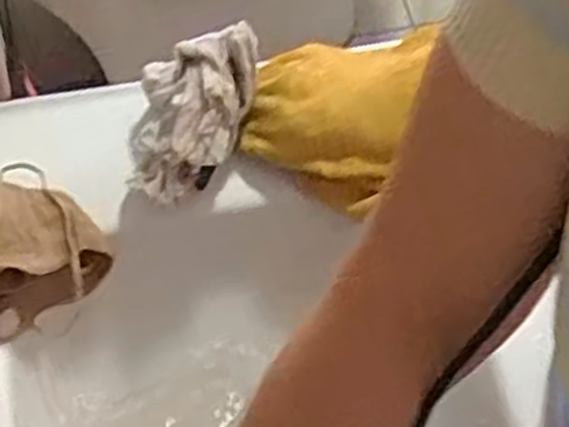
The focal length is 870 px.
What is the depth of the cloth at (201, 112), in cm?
57.9
